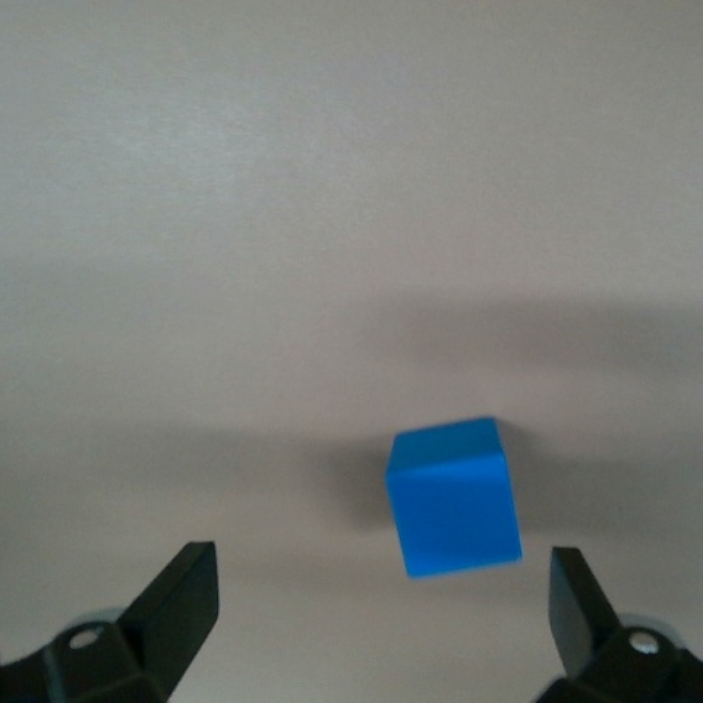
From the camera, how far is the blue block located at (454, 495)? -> About 23.0 centimeters.
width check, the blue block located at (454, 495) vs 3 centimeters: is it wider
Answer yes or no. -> Yes.
